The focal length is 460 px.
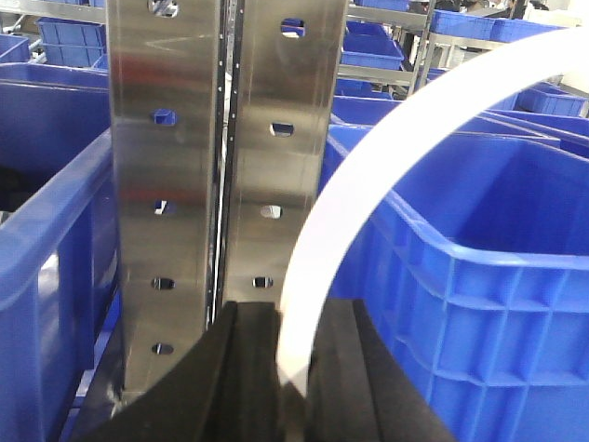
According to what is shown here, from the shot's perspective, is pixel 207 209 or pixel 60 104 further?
pixel 60 104

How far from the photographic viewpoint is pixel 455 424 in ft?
0.94

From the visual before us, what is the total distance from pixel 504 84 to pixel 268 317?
2.87 inches

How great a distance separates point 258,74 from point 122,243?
0.11 m

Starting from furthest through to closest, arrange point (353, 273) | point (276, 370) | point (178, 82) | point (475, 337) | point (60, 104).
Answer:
point (60, 104), point (353, 273), point (475, 337), point (178, 82), point (276, 370)

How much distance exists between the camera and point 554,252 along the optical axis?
0.58 m

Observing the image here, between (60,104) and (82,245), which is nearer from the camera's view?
(82,245)

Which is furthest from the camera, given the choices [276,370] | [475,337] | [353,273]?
[353,273]

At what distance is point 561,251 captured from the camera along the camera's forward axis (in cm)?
56.6

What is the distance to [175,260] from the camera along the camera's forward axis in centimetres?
26.0

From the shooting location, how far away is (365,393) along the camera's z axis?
0.08 meters

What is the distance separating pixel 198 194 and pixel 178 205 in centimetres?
1.3

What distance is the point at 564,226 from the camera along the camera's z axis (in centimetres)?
56.1

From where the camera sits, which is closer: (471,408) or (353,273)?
(471,408)

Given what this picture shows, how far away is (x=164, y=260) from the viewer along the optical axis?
0.849 feet

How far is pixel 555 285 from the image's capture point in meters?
0.24

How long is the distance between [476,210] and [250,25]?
0.57 metres

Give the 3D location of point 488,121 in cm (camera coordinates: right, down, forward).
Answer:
(33.3, -17.1, 78.9)

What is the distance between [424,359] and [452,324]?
0.108ft

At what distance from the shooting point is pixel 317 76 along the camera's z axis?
0.22 meters

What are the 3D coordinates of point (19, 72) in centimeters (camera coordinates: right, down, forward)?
(-46.9, -25.4, 76.9)

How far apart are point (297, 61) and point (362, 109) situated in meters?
0.81

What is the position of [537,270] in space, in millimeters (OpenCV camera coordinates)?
(125, 25, 242)
